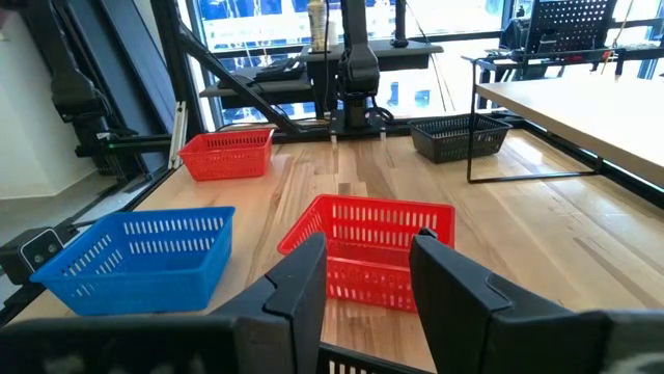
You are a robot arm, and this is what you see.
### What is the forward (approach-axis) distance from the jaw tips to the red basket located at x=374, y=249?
236 millimeters

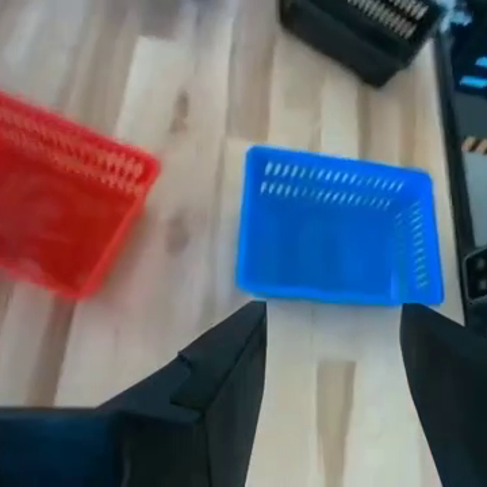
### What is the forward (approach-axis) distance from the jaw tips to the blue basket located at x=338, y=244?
272 millimeters

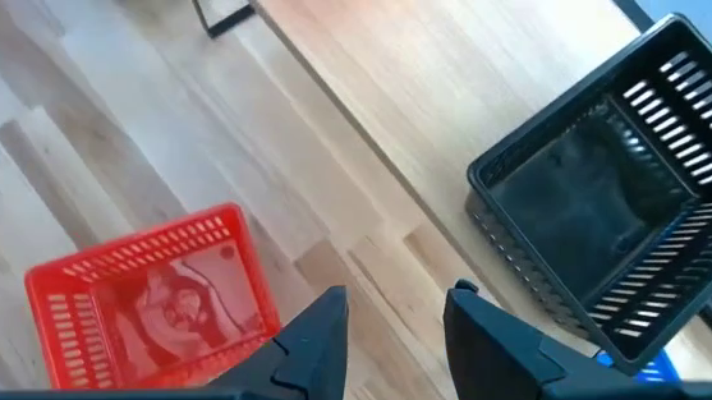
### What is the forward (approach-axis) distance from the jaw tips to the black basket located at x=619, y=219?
139 millimeters

